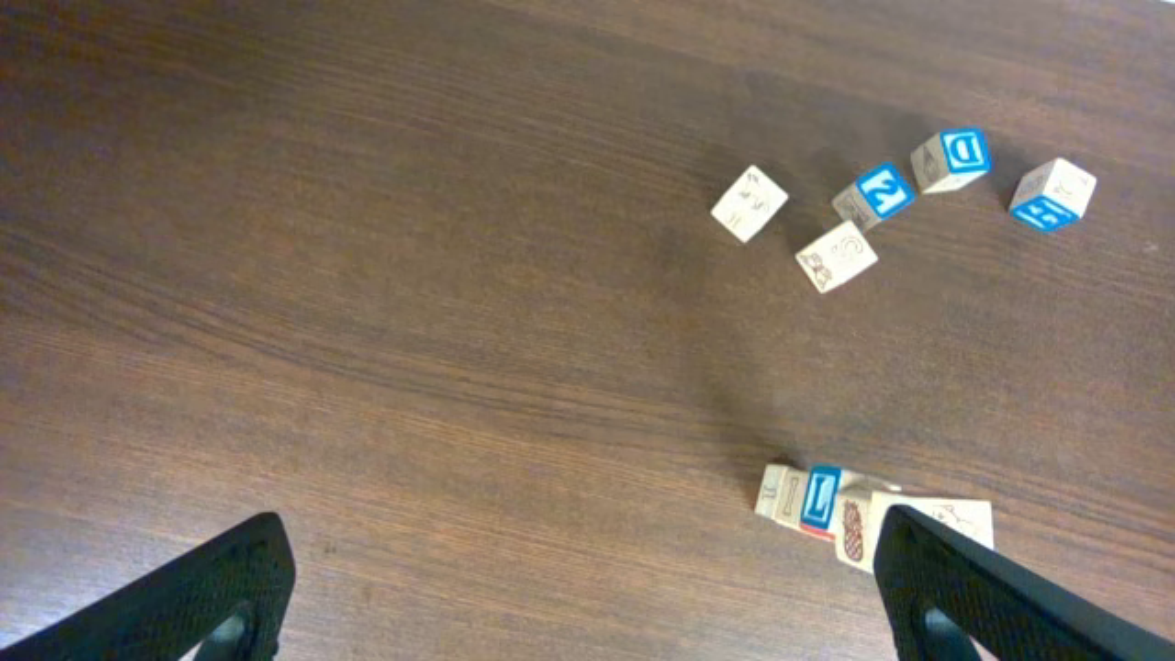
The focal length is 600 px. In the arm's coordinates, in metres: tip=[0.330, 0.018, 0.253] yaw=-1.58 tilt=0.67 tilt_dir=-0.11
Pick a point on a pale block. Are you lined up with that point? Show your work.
Pale block: pixel (753, 201)
Spot straight below the gripper: (549, 481)
Error right in the image ~ 0.120 m
Error up in the image ~ 0.168 m
Image right, in the arm's axes = (cos(yaw), sin(yaw)) = (cos(-1.58), sin(-1.58)) = (-0.009, -1.000)
Image up, in the arm's axes = (-sin(yaw), cos(yaw)) = (1.000, -0.009)
Move = error right * image right + error up * image up = 0.120 * (-0.009, -1.000) + 0.168 * (1.000, -0.009) = (0.167, -0.122) m
Target = tip + move = (0.330, 0.018) + (0.167, -0.122) = (0.497, -0.104) m
Length of the move = sqrt(0.167**2 + (-0.122)**2) = 0.207 m
Lined up (within 0.02 m)? 0.207 >= 0.02, so no
